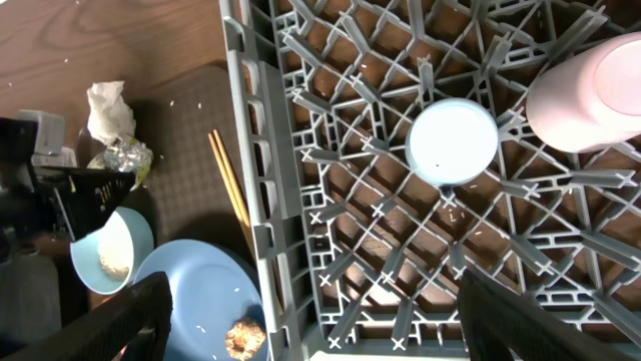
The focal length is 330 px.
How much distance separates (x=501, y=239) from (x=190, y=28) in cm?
44.2

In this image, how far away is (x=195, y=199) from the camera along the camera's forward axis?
427 mm

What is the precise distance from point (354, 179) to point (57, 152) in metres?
0.30

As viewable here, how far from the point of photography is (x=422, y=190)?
326 millimetres

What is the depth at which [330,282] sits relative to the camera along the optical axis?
27.4 centimetres

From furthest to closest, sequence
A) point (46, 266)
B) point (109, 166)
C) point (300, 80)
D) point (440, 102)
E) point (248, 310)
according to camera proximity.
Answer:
point (46, 266) > point (109, 166) > point (248, 310) > point (300, 80) > point (440, 102)

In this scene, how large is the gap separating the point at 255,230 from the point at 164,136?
0.24 m

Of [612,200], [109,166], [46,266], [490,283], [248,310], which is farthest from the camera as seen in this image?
[46,266]

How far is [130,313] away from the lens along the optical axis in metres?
0.08

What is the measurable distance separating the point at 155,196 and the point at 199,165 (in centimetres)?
8.7

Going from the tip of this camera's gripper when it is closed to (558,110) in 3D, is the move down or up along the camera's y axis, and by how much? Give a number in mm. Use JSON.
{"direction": "up", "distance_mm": 82}

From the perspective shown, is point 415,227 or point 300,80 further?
point 300,80

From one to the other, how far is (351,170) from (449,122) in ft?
0.43

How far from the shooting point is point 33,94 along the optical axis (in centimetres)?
54.7

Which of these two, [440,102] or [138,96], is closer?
[440,102]

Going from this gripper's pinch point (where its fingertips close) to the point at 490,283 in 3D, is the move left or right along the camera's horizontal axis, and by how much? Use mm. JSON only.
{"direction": "right", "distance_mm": 46}

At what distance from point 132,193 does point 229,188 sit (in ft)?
0.57

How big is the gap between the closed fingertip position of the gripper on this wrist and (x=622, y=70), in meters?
0.22

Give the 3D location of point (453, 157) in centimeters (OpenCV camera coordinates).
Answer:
(9.2, -1.4, 22.0)

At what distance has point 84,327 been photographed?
0.214 ft

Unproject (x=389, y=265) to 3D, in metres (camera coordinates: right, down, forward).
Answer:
(0.060, 0.073, 0.273)

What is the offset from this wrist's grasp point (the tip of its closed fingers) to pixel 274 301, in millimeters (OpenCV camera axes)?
(-37, 73, 192)

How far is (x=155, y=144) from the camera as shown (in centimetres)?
45.0

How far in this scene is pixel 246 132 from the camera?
288 mm

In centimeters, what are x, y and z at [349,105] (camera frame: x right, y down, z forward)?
(3.3, -7.7, 34.2)

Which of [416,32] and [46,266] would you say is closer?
[416,32]

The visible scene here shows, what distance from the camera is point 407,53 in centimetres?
32.1
